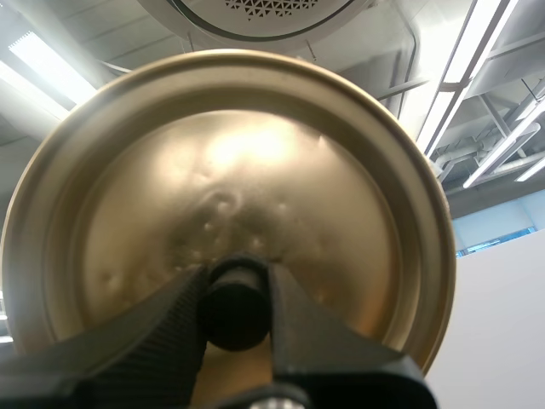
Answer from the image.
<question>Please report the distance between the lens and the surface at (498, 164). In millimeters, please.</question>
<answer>3489 mm</answer>
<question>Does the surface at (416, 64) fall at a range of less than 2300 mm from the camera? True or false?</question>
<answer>True</answer>
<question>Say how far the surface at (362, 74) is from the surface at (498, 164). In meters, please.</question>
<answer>2.650 m</answer>
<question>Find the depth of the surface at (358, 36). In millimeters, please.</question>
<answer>1486 mm</answer>
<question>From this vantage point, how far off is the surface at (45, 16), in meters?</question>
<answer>1.253 m</answer>
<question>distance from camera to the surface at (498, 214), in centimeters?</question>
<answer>399.4 cm</answer>
